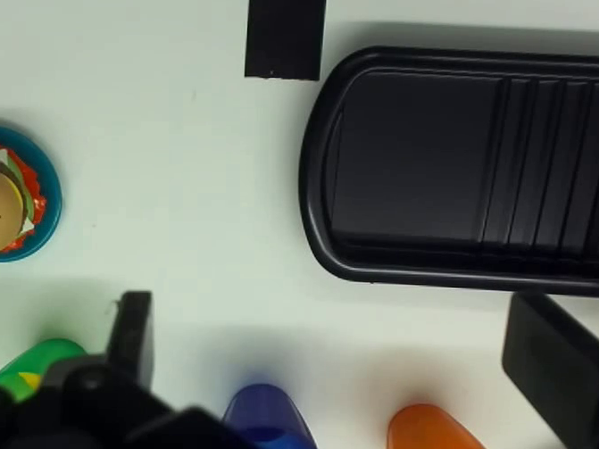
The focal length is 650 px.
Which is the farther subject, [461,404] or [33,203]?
[461,404]

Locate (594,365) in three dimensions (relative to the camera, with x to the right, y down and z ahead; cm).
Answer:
(5.5, 2.7, 13.5)

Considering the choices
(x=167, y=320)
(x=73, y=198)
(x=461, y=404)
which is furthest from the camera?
(x=461, y=404)

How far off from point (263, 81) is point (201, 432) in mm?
378

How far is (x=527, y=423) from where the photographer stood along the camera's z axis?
1.730ft

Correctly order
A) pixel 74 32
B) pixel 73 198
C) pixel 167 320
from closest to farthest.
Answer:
pixel 74 32, pixel 73 198, pixel 167 320

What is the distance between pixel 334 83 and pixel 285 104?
0.147ft

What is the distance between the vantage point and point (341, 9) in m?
0.441

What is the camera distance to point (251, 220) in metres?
0.473

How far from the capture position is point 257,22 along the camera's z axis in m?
0.438

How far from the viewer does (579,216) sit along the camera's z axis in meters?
0.485

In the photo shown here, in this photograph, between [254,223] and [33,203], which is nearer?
[33,203]

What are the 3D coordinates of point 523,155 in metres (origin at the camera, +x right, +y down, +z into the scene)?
(0.149, -0.046, 0.472)

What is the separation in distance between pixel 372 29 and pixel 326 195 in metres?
0.115

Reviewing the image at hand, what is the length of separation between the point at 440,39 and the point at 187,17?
0.549 ft

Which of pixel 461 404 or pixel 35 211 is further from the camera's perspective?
pixel 461 404

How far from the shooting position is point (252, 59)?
444mm

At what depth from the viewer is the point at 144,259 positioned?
0.475m

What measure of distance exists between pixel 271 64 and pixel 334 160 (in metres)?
0.078

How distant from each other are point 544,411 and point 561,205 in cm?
35.9

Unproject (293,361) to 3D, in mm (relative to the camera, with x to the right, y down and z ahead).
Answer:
(-6, 105, 504)

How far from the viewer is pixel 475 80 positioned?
1.495 ft

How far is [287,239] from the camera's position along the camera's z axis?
47.9cm
